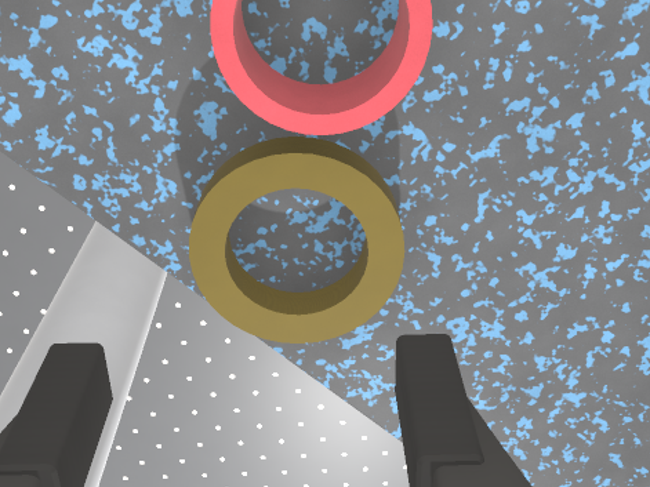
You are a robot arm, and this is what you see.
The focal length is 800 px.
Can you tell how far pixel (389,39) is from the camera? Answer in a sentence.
Pixel (389,39) has a depth from the camera of 0.39 meters.
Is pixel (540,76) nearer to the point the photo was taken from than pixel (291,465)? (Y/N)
Y.
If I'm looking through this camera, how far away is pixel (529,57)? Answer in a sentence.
Judging by eye, pixel (529,57) is 0.40 meters from the camera.
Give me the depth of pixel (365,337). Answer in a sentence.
Along the camera's viewing axis, pixel (365,337) is 0.47 meters out.
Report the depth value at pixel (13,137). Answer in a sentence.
The camera is separated from pixel (13,137) by 0.41 meters.
